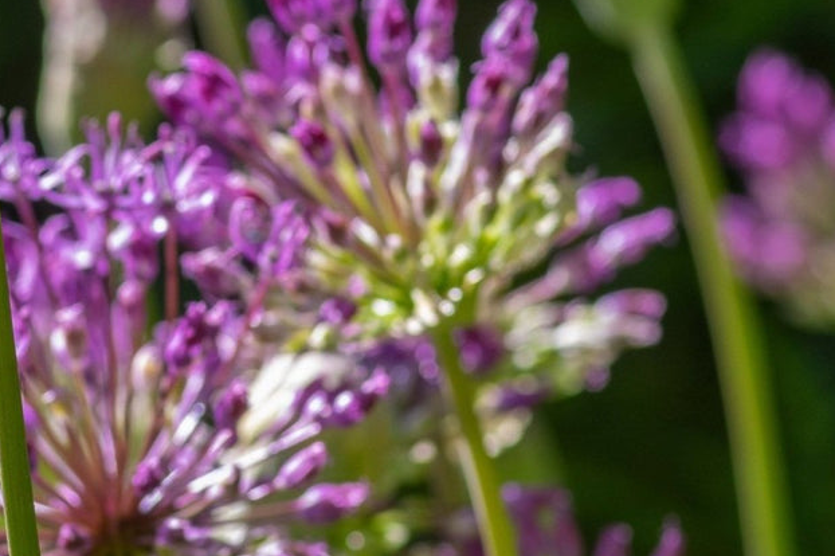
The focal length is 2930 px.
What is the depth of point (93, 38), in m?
0.49
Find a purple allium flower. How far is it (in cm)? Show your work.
Pixel: (428, 179)
Edges: (257, 23), (615, 352)
Apparent span = √((615 - 257)² + (352 - 23)²) = 486 px
Actual span ≈ 5.8 cm
Depth = focal length · actual span / apparent span = 2930 · 5.8 / 486 = 35.0 cm
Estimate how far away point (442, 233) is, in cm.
34.5
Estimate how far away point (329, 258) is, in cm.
34.4
